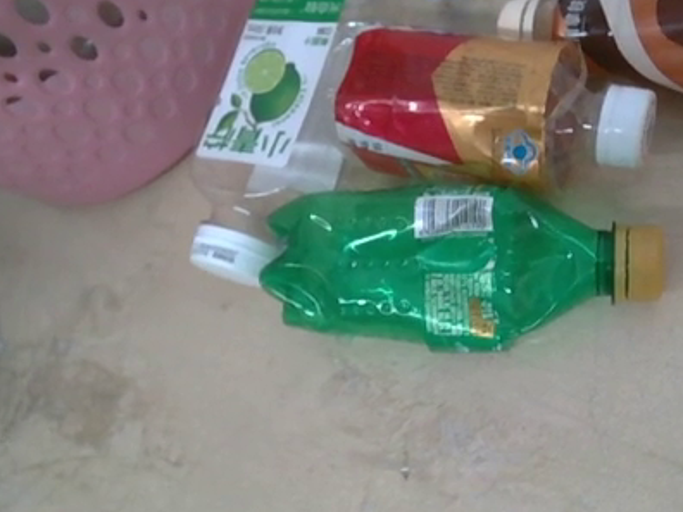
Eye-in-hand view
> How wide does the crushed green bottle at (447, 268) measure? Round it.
Approx. 6 cm
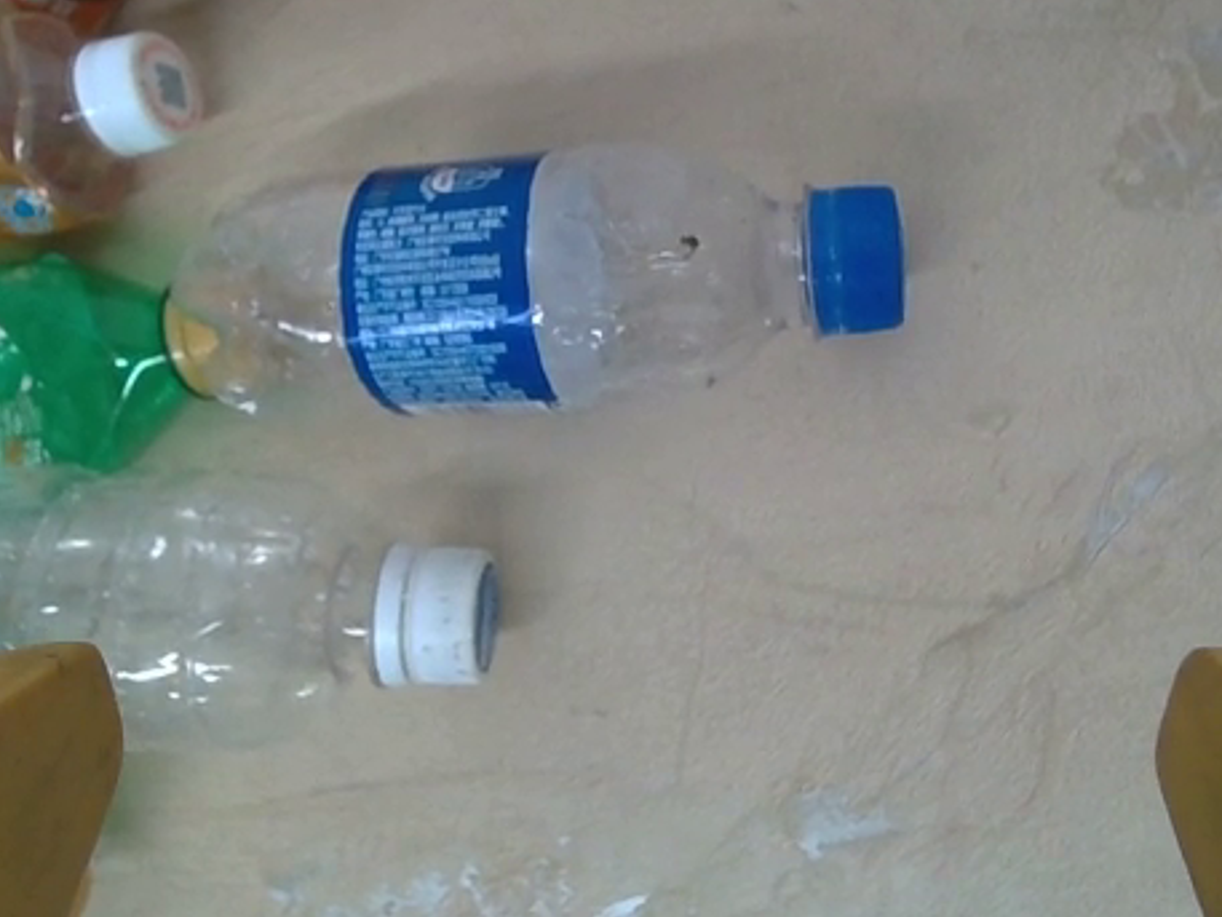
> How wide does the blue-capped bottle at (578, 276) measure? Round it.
Approx. 5 cm
